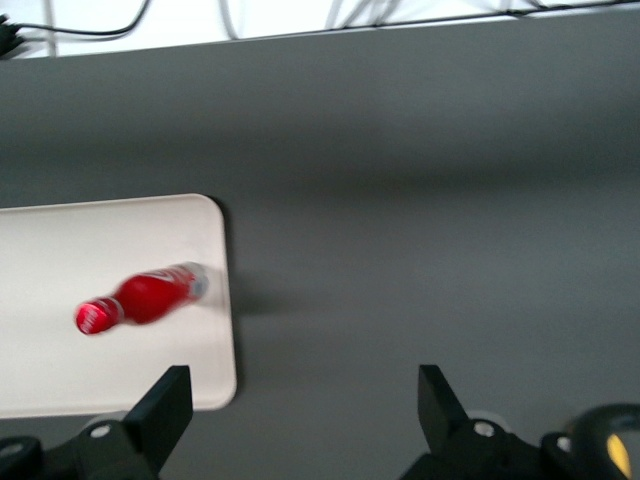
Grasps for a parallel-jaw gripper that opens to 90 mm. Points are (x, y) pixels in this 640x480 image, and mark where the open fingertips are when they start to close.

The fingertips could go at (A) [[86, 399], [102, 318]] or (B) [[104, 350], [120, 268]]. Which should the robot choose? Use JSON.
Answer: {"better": "B", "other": "finger_hits_object"}

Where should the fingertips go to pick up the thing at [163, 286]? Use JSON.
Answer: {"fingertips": [[117, 265], [135, 349]]}

